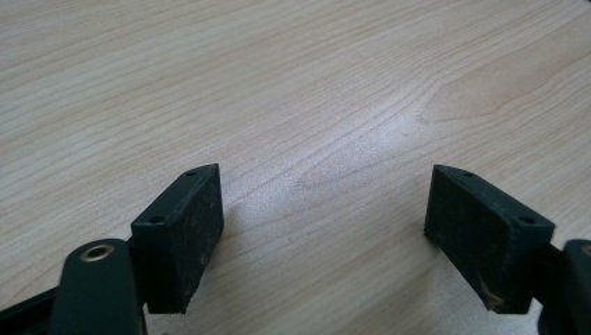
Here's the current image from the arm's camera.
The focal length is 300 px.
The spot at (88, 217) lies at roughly 10.8 centimetres from the camera.
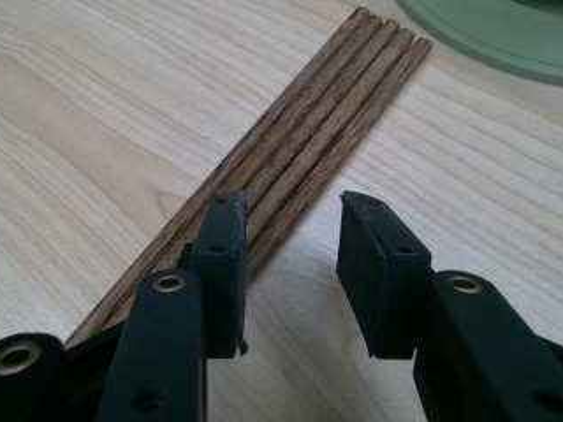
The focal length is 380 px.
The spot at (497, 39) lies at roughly 16.0 centimetres from the camera.
